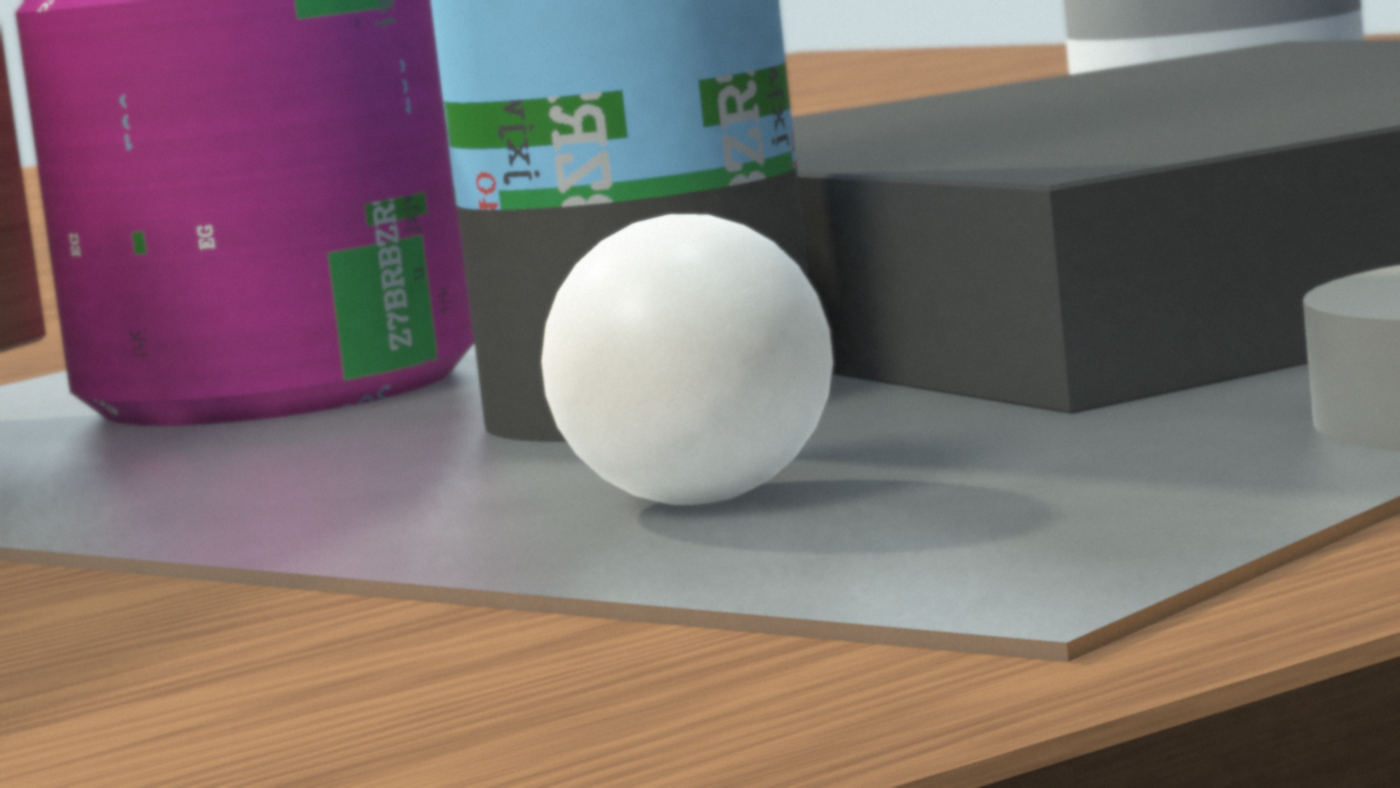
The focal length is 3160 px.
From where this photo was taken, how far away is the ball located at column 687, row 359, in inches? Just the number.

17.6

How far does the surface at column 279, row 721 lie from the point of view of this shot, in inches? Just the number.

14.9

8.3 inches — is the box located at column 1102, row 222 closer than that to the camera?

No.

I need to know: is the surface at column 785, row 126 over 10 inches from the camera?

Yes.

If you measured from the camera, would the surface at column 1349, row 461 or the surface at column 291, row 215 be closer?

surface at column 1349, row 461

